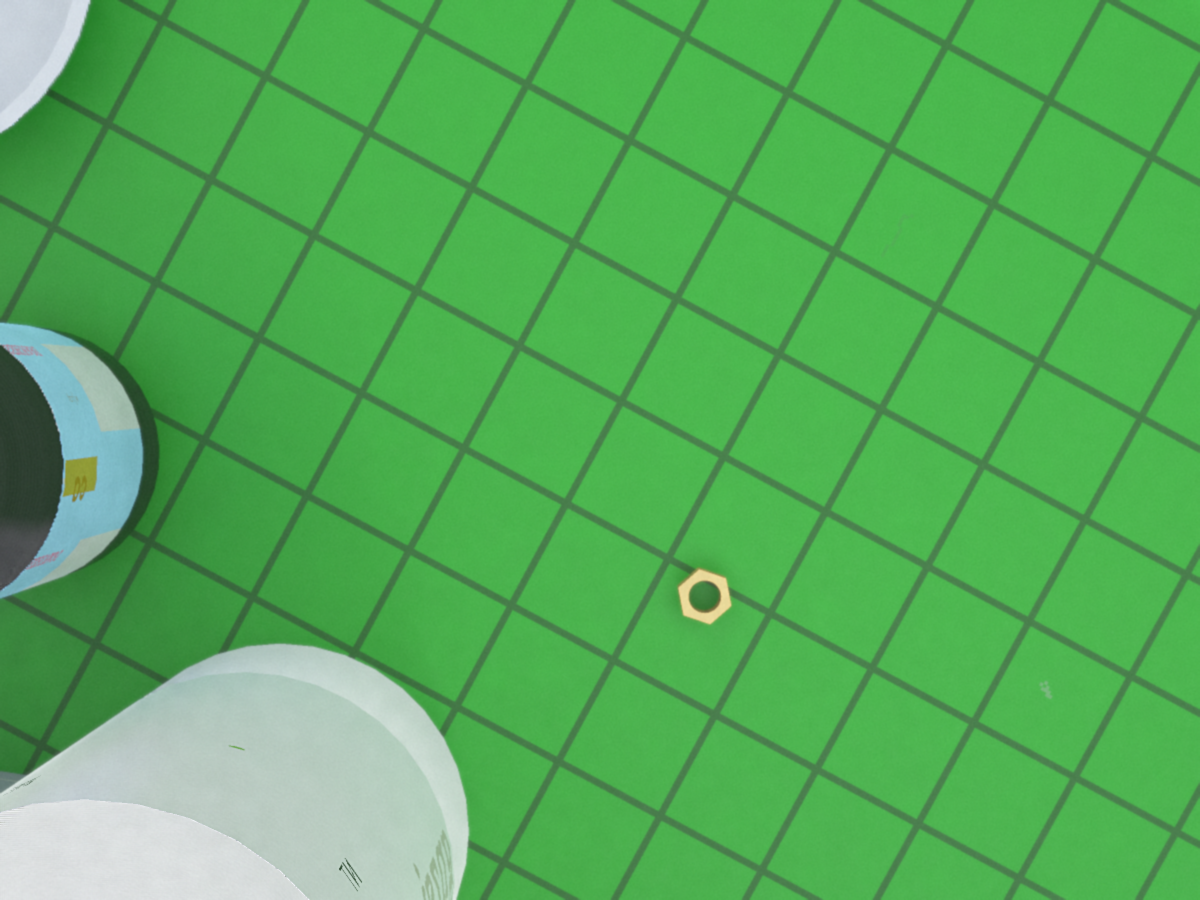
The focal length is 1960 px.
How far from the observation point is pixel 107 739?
0.294 meters

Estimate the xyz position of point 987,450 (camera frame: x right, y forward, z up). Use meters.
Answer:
(0.078, 0.394, 0.000)

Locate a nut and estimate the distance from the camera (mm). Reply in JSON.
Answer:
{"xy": [711, 612], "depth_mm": 390}

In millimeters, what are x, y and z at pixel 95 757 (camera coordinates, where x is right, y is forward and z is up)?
(-71, 276, -43)

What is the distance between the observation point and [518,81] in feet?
1.285

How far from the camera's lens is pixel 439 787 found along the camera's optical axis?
1.197ft

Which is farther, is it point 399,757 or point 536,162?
point 536,162

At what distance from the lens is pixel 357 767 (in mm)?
316

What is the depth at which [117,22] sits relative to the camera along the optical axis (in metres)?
0.391

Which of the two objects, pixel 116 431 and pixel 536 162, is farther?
pixel 536 162

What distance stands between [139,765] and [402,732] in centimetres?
10.0

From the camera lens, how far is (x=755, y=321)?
0.393 m

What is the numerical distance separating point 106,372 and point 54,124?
55mm

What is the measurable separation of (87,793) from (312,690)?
0.332 ft

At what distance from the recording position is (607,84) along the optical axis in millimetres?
392

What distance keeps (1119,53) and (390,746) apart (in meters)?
0.198

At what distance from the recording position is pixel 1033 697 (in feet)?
1.297
